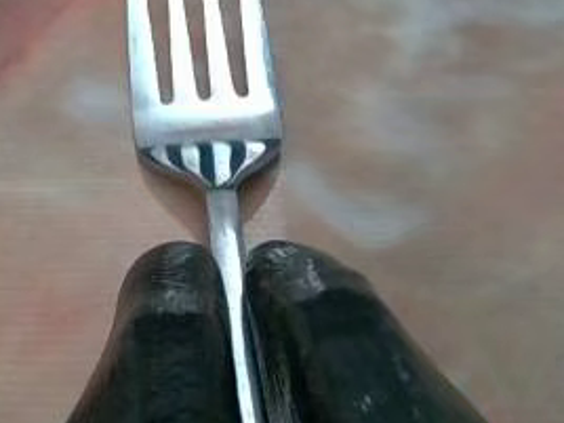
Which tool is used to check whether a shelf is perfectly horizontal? A spirit level
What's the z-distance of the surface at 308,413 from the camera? It's about 72 mm away.
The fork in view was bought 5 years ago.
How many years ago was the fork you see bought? 5 years ago
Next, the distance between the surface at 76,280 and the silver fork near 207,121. 35 mm
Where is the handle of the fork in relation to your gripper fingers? The handle is between your dark gripper fingers.
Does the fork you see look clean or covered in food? Clean
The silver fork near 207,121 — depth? Roughly 135 mm from the viewpoint.
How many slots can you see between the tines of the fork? Three
